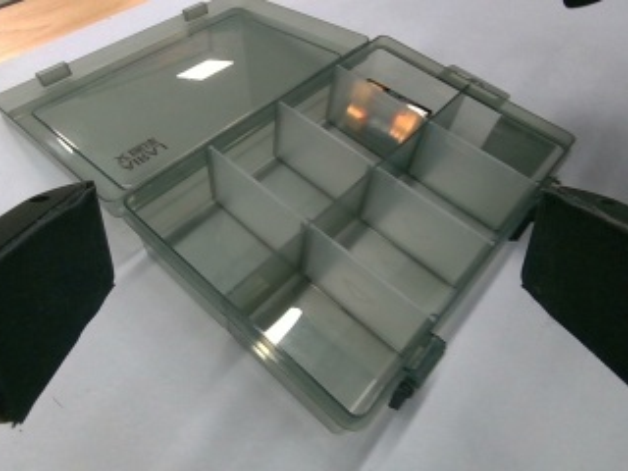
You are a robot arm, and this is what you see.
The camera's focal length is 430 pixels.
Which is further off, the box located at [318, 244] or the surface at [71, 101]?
The surface at [71, 101] is deeper.
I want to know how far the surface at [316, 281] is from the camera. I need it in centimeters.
Maybe 20.7 centimeters.
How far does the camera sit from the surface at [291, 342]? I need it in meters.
Approximately 0.194 meters.
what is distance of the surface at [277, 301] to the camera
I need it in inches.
Close to 8.1 inches.
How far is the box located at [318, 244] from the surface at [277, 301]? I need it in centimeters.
Close to 3.9 centimeters.
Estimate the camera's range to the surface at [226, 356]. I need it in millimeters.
Approximately 188 millimeters.
